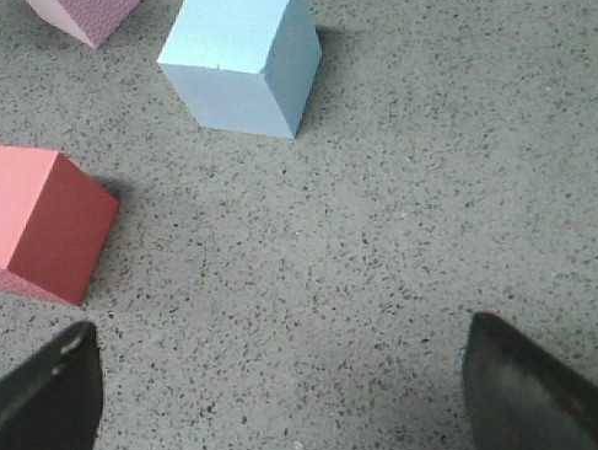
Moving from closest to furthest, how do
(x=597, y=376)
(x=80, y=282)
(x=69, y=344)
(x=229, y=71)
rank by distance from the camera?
(x=69, y=344) < (x=597, y=376) < (x=229, y=71) < (x=80, y=282)

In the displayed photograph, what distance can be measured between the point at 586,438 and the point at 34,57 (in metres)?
0.42

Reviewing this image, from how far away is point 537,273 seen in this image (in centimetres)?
27.5

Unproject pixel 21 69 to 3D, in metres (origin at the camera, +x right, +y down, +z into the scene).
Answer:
(-0.189, -0.106, 0.406)

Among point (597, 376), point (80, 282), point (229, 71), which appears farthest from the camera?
point (80, 282)

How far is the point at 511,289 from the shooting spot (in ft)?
0.90

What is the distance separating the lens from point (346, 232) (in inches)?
11.92

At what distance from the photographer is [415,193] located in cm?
30.3

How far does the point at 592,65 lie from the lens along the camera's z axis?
308 millimetres

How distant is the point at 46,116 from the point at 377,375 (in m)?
0.26

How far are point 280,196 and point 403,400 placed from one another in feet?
0.39

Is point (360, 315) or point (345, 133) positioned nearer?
point (360, 315)

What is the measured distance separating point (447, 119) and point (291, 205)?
0.09m

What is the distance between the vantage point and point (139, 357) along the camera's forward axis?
0.991 ft

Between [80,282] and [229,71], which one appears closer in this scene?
[229,71]

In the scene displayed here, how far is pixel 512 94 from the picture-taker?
0.31 metres

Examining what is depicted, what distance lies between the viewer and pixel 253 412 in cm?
27.9

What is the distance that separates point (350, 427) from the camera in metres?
0.27

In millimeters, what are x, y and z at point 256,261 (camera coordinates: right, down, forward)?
(-22, 18, 308)

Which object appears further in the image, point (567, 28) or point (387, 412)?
point (567, 28)

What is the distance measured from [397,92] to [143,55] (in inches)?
6.62

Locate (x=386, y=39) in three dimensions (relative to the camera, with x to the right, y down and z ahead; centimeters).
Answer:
(5.0, -10.6, 34.5)

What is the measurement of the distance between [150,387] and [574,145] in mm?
234
